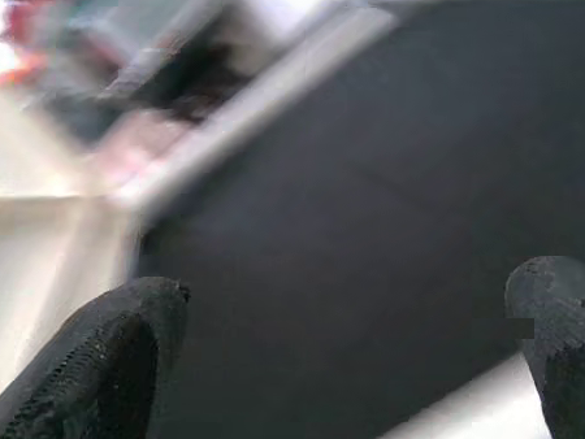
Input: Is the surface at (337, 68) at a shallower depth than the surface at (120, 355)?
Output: Nope
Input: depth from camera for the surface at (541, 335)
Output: Approx. 3.4 inches
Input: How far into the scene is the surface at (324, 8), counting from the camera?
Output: Approx. 39.9 inches
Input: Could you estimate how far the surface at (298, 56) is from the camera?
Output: Approx. 35.2 inches
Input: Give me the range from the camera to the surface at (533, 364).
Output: Approx. 3.5 inches
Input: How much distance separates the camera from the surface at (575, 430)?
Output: Approx. 3.0 inches
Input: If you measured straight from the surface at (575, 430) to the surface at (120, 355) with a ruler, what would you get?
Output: Approx. 2.6 inches
